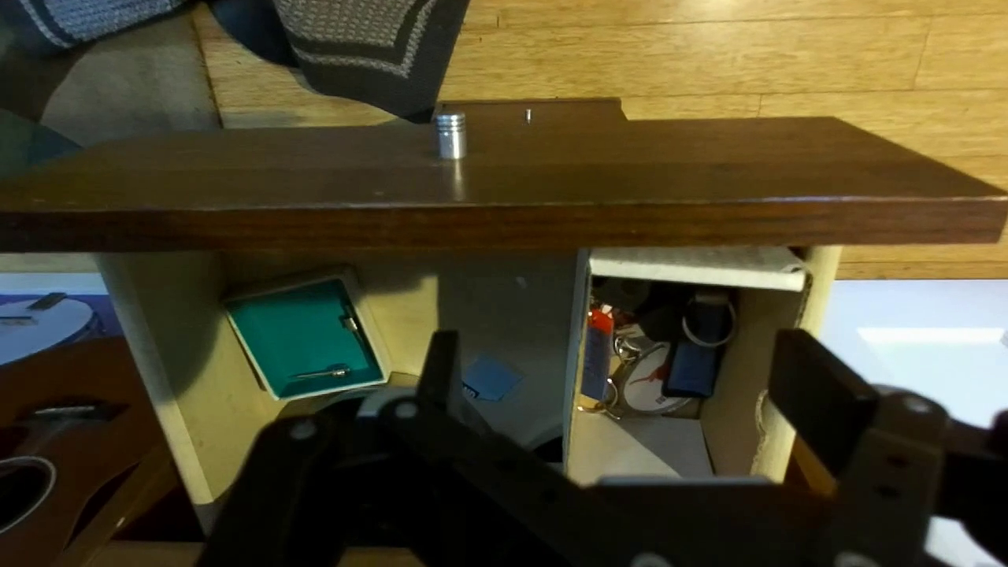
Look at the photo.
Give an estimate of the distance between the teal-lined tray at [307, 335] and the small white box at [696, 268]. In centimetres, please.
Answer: 21.8
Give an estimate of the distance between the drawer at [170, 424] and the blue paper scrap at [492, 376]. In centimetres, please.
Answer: 16.8
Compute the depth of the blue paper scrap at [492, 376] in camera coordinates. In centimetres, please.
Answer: 34.3
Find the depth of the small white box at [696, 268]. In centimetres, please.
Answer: 21.7
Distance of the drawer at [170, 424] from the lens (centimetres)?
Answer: 28.2
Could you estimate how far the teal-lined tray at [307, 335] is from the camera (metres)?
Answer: 0.328
